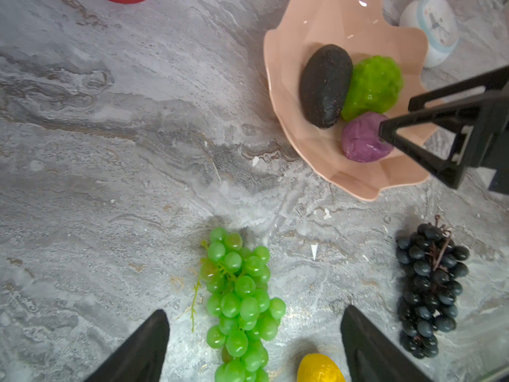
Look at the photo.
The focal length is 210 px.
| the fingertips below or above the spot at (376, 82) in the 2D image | below |
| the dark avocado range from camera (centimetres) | 24.3 |
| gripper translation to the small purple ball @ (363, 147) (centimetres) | right 12.9 / up 2.4 / forward 18.2 |
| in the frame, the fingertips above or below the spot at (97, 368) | above |
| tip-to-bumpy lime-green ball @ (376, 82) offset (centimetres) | right 14.4 / up 8.7 / forward 21.4 |
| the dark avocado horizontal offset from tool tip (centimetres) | right 8.6 |
